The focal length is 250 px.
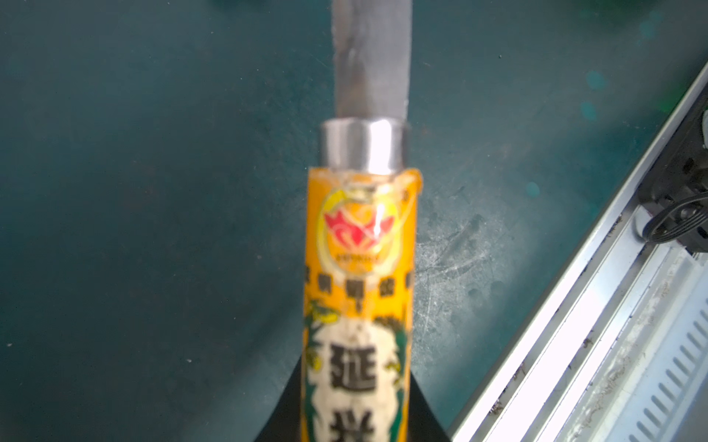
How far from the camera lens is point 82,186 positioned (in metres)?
0.160

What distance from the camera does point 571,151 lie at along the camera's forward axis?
0.201m

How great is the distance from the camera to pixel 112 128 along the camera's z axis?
166mm

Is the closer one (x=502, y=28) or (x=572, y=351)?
(x=572, y=351)

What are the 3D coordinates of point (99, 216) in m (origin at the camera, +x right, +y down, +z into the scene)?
(-0.163, 0.001, 0.160)

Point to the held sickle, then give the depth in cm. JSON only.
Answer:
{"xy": [358, 306], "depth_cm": 4.9}

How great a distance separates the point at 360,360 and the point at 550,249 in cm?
20.7

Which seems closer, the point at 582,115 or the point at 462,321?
the point at 462,321

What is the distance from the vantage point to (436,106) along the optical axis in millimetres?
194

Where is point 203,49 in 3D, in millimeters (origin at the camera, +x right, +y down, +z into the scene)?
(-106, -112, 178)

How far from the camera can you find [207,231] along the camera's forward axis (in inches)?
6.50

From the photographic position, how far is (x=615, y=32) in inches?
8.60

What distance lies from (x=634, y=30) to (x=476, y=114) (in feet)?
0.572

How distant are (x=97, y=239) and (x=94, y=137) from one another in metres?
0.064

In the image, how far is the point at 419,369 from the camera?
17.1cm

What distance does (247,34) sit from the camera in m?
0.183

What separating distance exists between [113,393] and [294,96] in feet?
0.699
